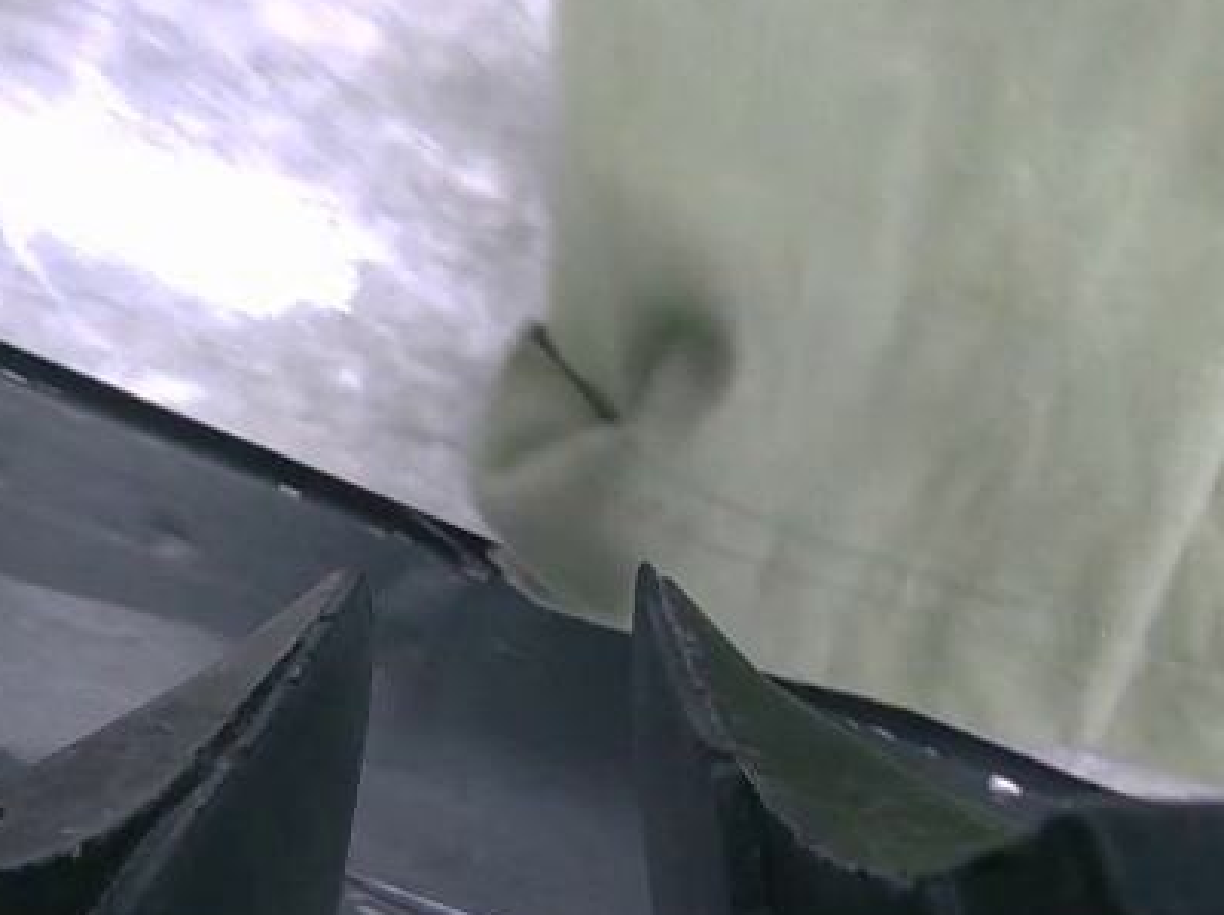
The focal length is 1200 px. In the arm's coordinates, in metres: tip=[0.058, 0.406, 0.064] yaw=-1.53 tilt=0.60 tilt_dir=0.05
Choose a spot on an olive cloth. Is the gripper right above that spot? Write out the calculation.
Olive cloth: pixel (1014, 330)
Going straight down, the gripper lands at: (513, 490)
Offset right in the picture ≈ 0.081 m
Offset up in the picture ≈ 0.027 m
Picture right, in the arm's axes = (cos(yaw), sin(yaw)) = (cos(-1.53), sin(-1.53)) = (0.041, -0.999)
Picture up, in the arm's axes = (-sin(yaw), cos(yaw)) = (0.999, 0.041)
Move = offset right · picture right + offset up · picture up = 0.081 · (0.041, -0.999) + 0.027 · (0.999, 0.041) = (0.030, -0.080) m
Goal = tip + move = (0.058, 0.406) + (0.030, -0.080) = (0.088, 0.326) m
Length of the move = √(0.030² + (-0.080)²) = 0.085 m
Lined up (within 0.02 m)? 0.085 ≥ 0.02, so no
